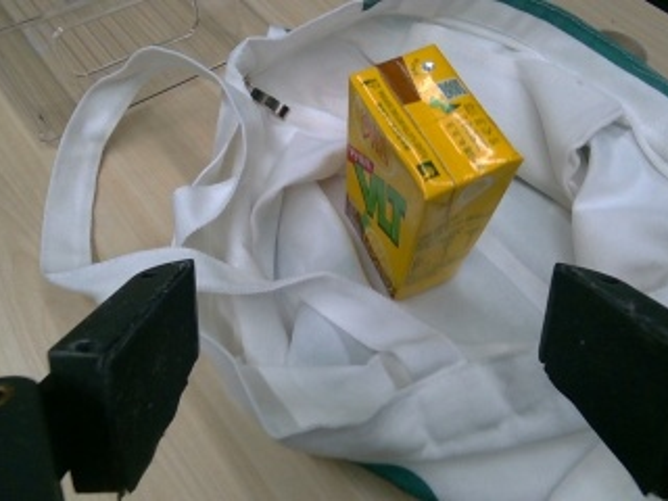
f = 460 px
Which one is closer up, the yellow juice carton seen at (426, 170) or the spot at (499, 232)?
the yellow juice carton seen at (426, 170)

Report the point-to-point distance between the spot at (372, 49) and the yellow juice carton seen at (426, 170).
17.8 cm

The spot at (88, 49) is how far from the camera?
32.4 cm

is the spot at (320, 218) further away than 37 cm from cam
Write 1 for yes and 0 for no.
0

the depth at the spot at (460, 274)?
25.7 cm

How far is the spot at (107, 197) from where the picture was taken?
26.5 cm

How much distance separates the camera from the spot at (527, 193)?
28.7 cm

